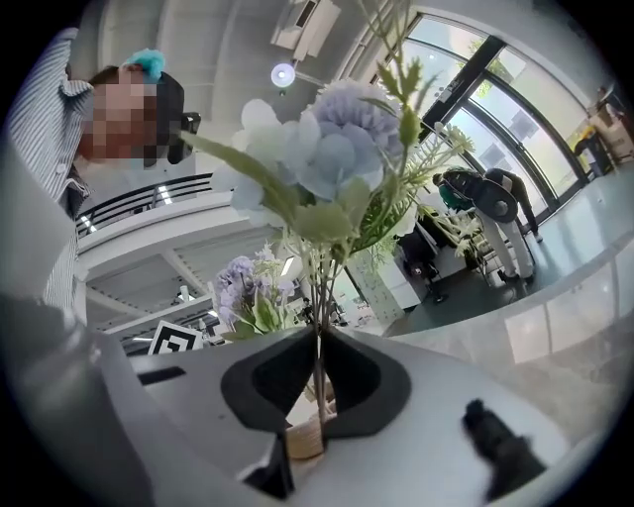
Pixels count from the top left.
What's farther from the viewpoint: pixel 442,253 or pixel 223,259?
Pixel 223,259
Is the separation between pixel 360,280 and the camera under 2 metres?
No
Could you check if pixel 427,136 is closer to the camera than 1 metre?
No
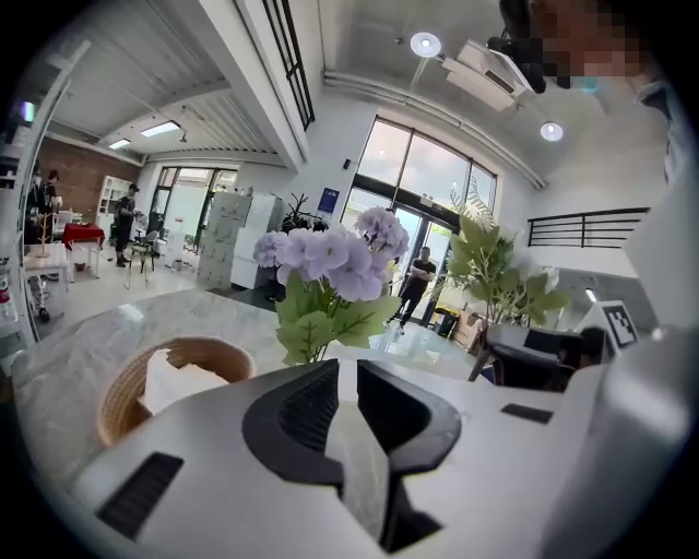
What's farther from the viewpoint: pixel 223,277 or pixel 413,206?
Pixel 413,206
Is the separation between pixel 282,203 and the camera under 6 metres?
Yes
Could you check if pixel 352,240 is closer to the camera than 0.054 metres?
No
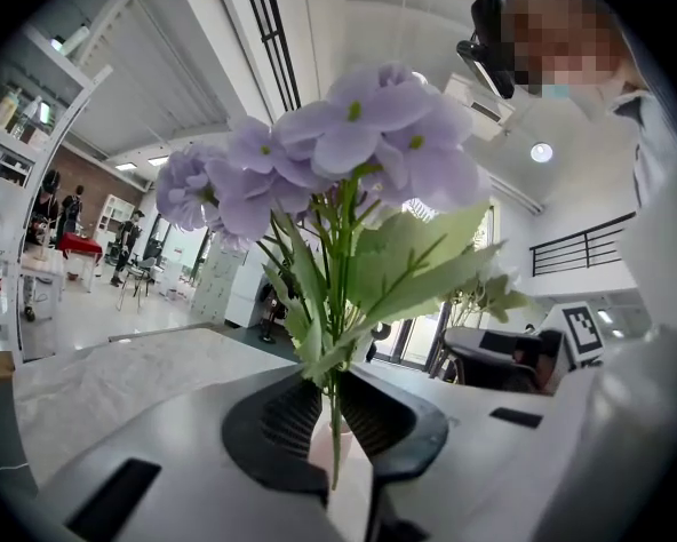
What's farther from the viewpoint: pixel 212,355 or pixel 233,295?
Pixel 233,295
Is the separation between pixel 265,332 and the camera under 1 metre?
No
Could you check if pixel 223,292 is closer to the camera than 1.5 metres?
No
